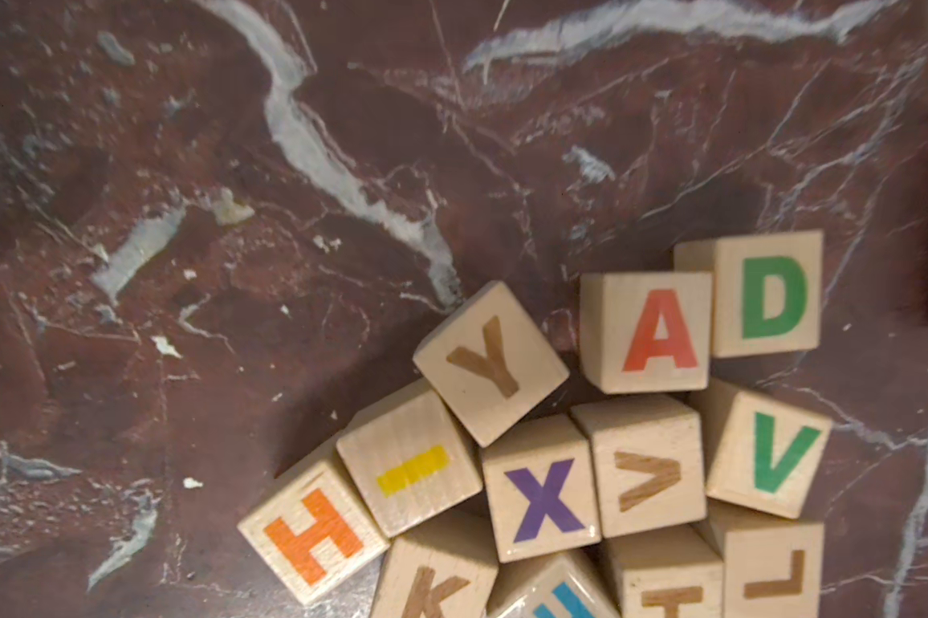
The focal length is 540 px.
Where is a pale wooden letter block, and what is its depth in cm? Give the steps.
Location: (438, 567)
Endpoints: (383, 565), (488, 595)
Span in the image = sqrt((488 - 383)^2 + (595 - 565)^2) = 109 px
True span ≈ 3.0 cm
Distance = focal length * true span / span in the image = 540 * 3.0 / 109 = 14.9 cm
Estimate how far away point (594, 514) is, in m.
0.152
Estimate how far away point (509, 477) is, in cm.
14.8
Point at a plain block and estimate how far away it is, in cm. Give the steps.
Location: (492, 363)
Endpoints: (451, 314), (529, 409)
Span in the image = sqrt((529 - 451)^2 + (409 - 314)^2) = 123 px
True span ≈ 3.1 cm
Distance = focal length * true span / span in the image = 540 * 3.1 / 123 = 13.6 cm
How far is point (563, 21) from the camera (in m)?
0.156
